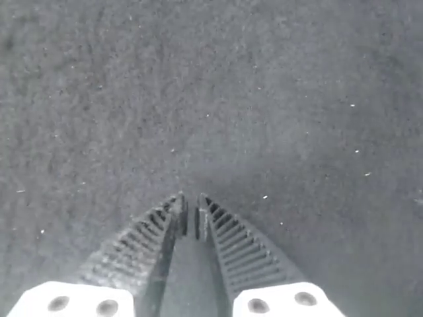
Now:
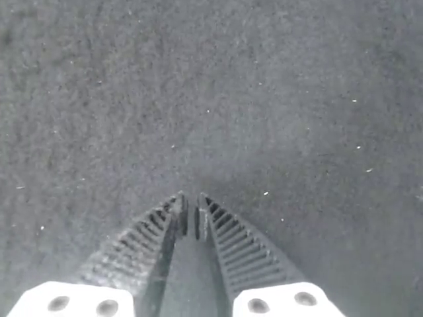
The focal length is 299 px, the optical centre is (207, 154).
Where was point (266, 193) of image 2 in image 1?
[265, 196]
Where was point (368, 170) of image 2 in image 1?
[366, 174]
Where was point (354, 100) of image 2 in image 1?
[352, 105]
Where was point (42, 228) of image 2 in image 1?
[42, 231]
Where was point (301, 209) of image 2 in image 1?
[300, 213]
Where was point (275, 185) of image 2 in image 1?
[275, 189]
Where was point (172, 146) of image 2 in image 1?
[172, 150]
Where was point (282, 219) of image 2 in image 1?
[281, 223]
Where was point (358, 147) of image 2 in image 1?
[356, 151]
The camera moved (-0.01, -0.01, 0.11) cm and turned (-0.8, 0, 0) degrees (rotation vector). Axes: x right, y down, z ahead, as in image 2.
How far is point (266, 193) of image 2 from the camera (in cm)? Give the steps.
In image 1: (265, 196)
Lens distortion: small
Corrected for the turn = (265, 196) rotated by (0.8, 0, 0) degrees = (265, 192)
Parallax in x = 265 - 266 = -1 px, too small to triangulate
Estimated depth ≈ 14.7 cm
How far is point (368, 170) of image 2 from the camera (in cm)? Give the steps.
In image 1: (366, 174)
Lens distortion: small
Corrected for the turn = (366, 174) rotated by (0.8, 0, 0) degrees = (366, 170)
Parallax in x = 366 - 368 = -2 px, too small to triangulate
Estimated depth ≈ 15.9 cm
